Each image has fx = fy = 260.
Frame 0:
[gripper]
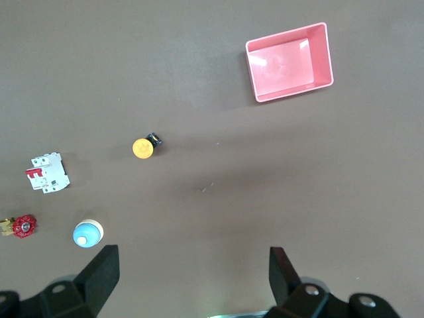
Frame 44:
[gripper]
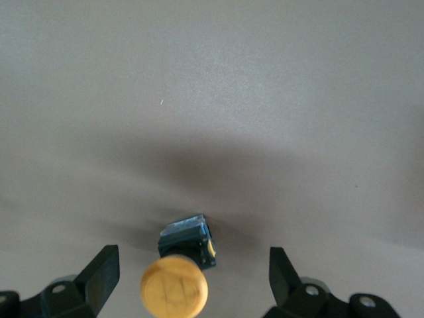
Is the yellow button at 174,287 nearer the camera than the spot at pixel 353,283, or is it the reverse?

That's the yellow button at 174,287.

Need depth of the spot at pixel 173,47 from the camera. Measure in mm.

Somewhere near 198 millimetres.

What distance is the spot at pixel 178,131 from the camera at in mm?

207 millimetres.

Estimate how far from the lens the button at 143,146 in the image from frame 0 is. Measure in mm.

I'd say 487 millimetres.

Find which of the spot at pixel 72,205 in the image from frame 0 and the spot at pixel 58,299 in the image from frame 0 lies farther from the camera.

Farther: the spot at pixel 72,205 in the image from frame 0

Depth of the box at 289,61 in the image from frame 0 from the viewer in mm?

Looks like 524 millimetres.

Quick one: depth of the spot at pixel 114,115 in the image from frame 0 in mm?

Somewhere near 551 millimetres.

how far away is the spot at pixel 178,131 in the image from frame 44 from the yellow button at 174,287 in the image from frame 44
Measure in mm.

Estimated: 114 millimetres.

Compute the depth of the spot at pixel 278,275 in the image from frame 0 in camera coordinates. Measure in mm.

Its depth is about 130 millimetres.

